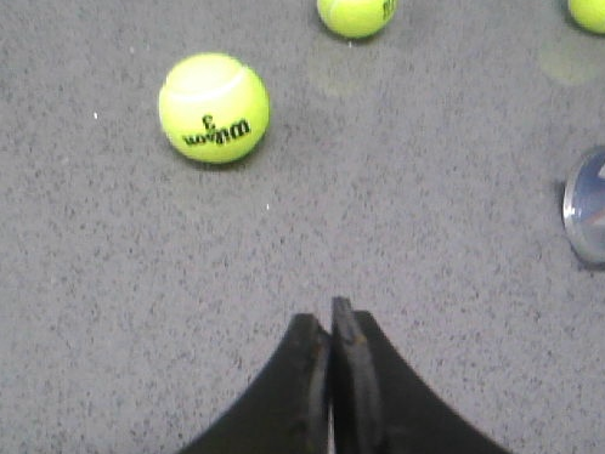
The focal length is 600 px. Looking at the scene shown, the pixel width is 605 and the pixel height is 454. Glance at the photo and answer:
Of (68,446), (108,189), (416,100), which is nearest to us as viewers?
(68,446)

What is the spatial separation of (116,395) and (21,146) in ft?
0.565

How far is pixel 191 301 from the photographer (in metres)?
0.327

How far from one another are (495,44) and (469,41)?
0.024 metres

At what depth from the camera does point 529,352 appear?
0.338 meters

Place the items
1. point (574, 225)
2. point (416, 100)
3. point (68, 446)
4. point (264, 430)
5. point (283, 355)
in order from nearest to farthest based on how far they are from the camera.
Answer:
point (264, 430) < point (283, 355) < point (68, 446) < point (574, 225) < point (416, 100)

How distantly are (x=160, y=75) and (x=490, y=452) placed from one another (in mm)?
403

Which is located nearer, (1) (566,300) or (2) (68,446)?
(2) (68,446)

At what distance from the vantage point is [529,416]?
1.037 ft

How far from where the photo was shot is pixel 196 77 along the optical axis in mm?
343

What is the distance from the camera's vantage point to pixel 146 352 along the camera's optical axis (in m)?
0.307

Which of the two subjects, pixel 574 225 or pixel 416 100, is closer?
pixel 574 225

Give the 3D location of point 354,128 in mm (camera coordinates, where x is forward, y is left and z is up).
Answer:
(426, -37, 71)

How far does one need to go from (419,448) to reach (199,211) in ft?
1.007

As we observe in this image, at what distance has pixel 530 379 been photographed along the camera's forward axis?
1.079ft

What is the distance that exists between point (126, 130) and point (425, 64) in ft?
0.793

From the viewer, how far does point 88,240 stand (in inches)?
13.39

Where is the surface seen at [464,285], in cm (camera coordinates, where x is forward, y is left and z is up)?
(35.9, -9.8, -3.6)

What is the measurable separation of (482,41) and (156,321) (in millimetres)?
369

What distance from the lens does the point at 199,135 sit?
13.67 inches

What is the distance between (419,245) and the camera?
0.373 m

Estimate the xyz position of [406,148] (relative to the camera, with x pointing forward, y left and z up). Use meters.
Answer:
(0.422, -0.074, 0.056)

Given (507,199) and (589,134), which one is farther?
(589,134)
